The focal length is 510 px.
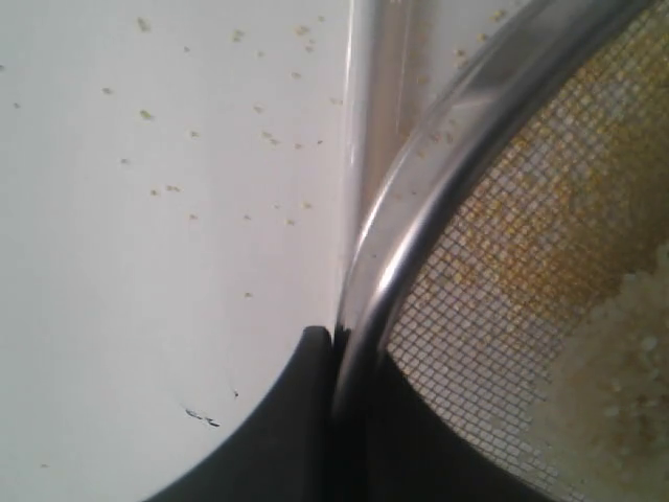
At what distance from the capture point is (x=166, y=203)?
0.17 metres

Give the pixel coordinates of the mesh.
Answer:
(473, 345)

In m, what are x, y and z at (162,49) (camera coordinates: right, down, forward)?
(-0.050, -0.053, 0.153)

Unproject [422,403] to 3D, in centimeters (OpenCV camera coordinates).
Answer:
(1.5, 2.8, 8.4)

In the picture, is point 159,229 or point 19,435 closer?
point 159,229

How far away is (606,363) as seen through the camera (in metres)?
0.16

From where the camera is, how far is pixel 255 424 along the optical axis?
3.05 inches

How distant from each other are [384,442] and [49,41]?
146 mm

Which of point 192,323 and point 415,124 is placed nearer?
point 415,124

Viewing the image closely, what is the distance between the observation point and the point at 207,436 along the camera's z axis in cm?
19.9

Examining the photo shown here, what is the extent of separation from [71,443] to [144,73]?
0.462 feet

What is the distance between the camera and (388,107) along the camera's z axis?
159 mm

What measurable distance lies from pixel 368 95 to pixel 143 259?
0.09 metres

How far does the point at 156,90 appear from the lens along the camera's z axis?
6.18 inches

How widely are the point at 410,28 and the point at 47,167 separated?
11.9 centimetres

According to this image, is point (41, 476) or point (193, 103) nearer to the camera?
point (193, 103)

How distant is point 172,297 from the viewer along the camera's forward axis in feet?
0.59

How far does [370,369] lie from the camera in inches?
3.62
